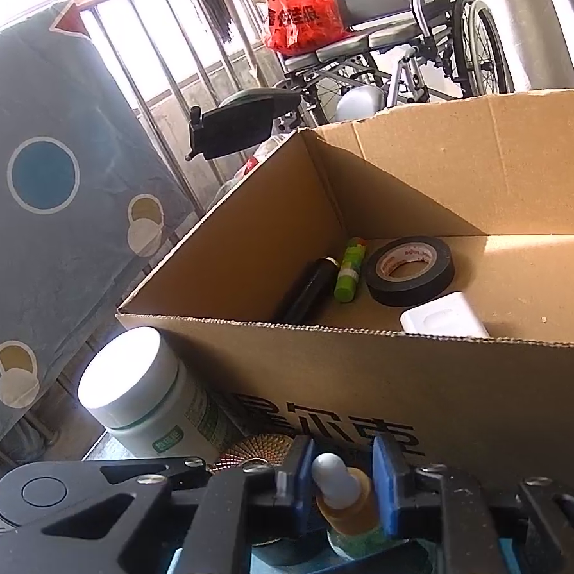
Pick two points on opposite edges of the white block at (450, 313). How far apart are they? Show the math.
Physical size ~ 4.5 cm
Opposite edges: (404, 312), (477, 315)
Size in pixels = sqrt((477 - 404)**2 + (315 - 312)**2) = 73 px
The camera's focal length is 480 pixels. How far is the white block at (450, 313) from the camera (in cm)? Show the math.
Depth = focal length * physical size / size in pixels = 480 * 4.5 / 73 = 29.6 cm
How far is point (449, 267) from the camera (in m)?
0.33
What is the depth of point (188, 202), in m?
1.51
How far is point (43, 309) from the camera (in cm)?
113.5
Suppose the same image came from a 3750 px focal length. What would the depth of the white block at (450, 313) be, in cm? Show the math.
Depth = focal length * physical size / size in pixels = 3750 * 4.5 / 73 = 231.2 cm
